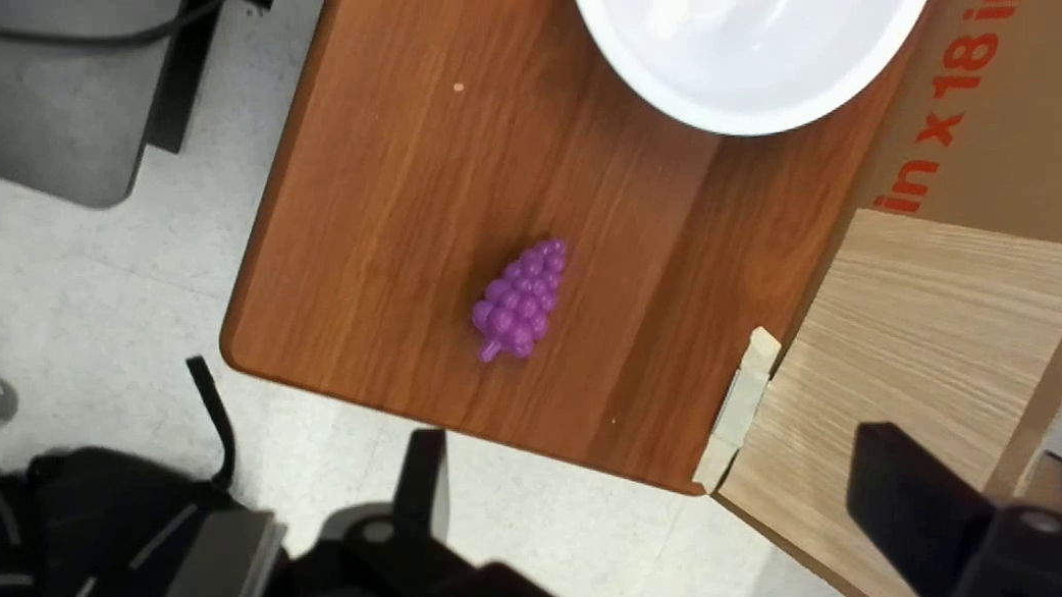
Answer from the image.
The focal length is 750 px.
The grapes is roughly 38 mm across.
Checking the pale strip against the grapes, the farther from the camera turns out to be the pale strip.
The real-world length of the grapes comes to approximately 85 mm.
Seen from the camera, the wood-grain board lies at a depth of 446 mm.
The worktop is at a depth of 419 mm.
